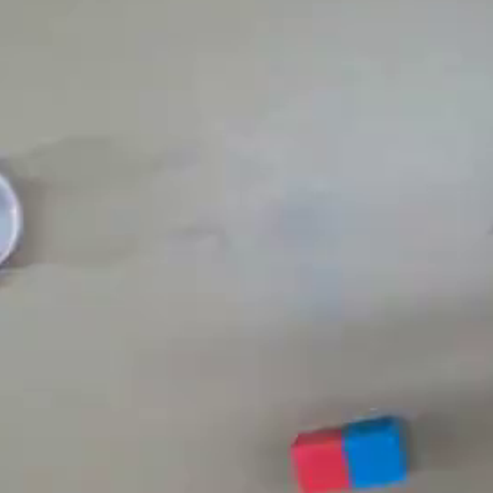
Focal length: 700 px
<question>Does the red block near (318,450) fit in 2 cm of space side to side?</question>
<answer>No.</answer>
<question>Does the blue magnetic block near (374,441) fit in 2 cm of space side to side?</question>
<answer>No.</answer>
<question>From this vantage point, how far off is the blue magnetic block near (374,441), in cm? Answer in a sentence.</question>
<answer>The z-distance from the camera to the blue magnetic block near (374,441) is 46 cm.</answer>
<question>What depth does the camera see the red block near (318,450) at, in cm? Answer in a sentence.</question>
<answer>Looking through the camera, the red block near (318,450) is about 46 cm away.</answer>
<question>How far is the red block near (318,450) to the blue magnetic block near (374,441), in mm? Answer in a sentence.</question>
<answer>The red block near (318,450) and the blue magnetic block near (374,441) sit about 37 mm from each other.</answer>
